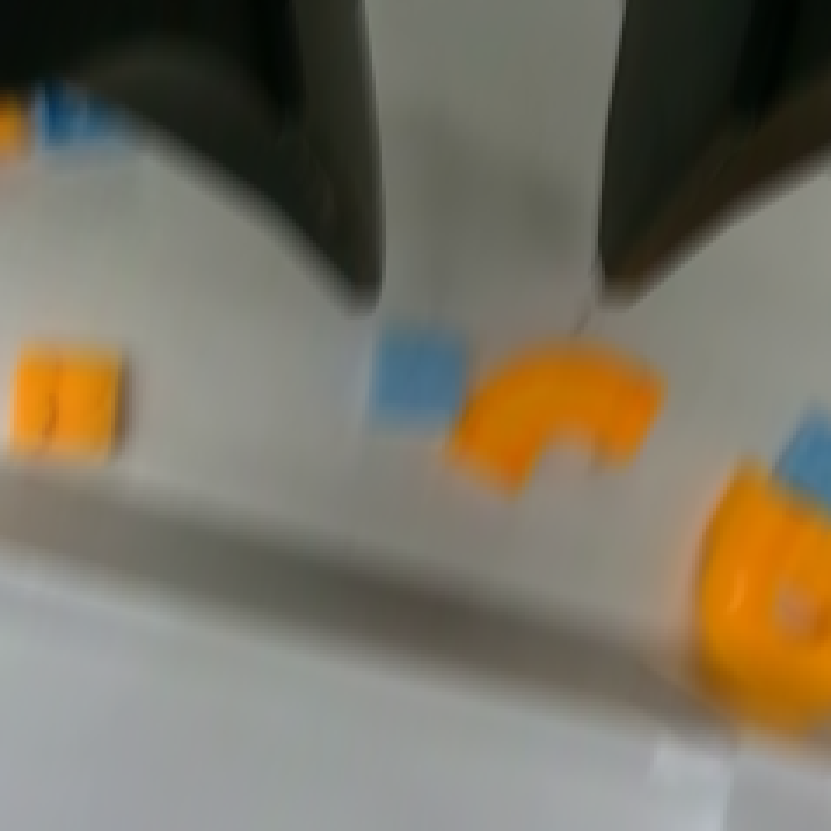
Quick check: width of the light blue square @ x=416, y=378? Roughly 18 millimeters
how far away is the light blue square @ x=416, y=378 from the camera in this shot Roughly 180 millimeters
